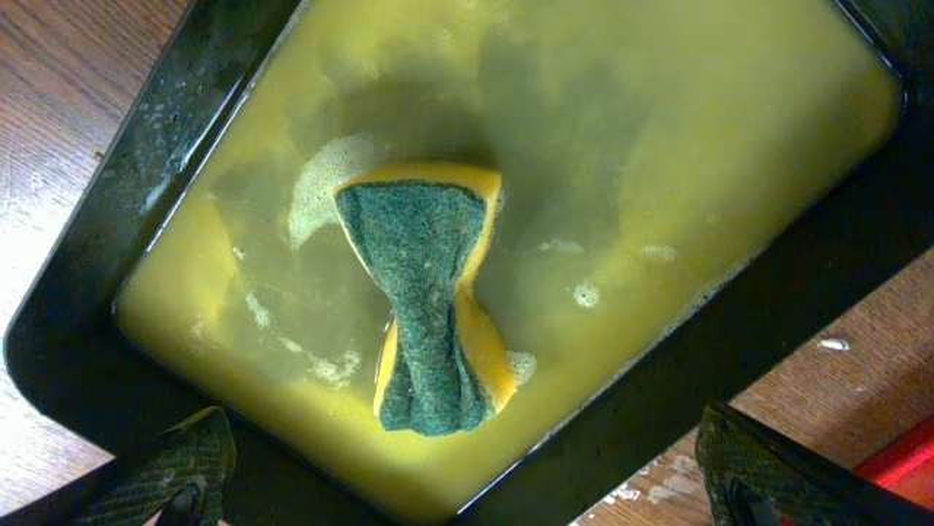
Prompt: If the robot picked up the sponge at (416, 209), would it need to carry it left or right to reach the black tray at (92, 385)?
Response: left

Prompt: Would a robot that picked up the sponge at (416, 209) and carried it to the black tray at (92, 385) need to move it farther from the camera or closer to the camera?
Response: farther

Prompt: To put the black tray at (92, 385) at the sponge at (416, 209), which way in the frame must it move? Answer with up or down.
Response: up

